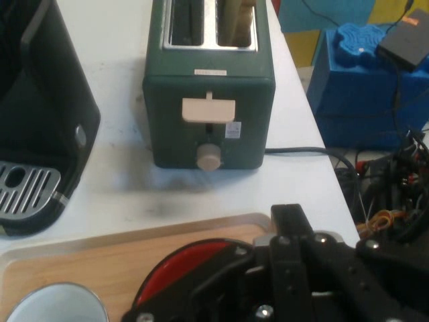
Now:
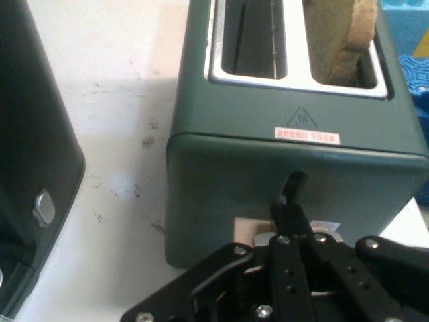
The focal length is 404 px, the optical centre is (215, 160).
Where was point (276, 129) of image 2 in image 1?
[195, 70]
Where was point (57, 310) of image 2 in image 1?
[94, 195]
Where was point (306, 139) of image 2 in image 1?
[209, 74]
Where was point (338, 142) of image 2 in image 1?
[226, 74]
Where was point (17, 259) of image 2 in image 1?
[67, 166]
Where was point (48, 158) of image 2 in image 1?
[79, 106]
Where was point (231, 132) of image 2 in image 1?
[173, 73]
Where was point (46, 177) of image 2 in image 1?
[79, 117]
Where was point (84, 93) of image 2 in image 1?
[94, 70]
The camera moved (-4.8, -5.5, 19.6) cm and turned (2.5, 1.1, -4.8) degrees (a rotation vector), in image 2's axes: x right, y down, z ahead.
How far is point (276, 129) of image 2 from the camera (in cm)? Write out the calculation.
Match in image 1: (195, 70)
Lens distortion: small
Without the rotation = (195, 70) rotated by (-2.5, -1.1, 4.8) degrees = (194, 87)
Shift in x = 194 - 276 = -82 px
Pixels from centre = 194 - 215 = -21 px
Depth = (focal length · move right - pixels from centre · move ahead) / shift = (404 · (-4.8) - (-21) · 19.6) / (-82) = (-1939.2 - (-411.6)) / (-82) = -1527.6 / (-82) = 18.6 cm
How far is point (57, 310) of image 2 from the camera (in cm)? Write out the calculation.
Match in image 1: (94, 195)
Lens distortion: small
Without the rotation = (94, 195) rotated by (-2.5, -1.1, 4.8) degrees = (82, 202)
Shift in y = 202 - 310 = -108 px
Pixels from centre = 202 - 160 = 42 px
Depth = (focal length · move down - pixels from centre · move ahead) / shift = (404 · (-5.5) - 42 · 19.6) / (-108) = (-2222 - 823.2) / (-108) = -3045.2 / (-108) = 28.2 cm
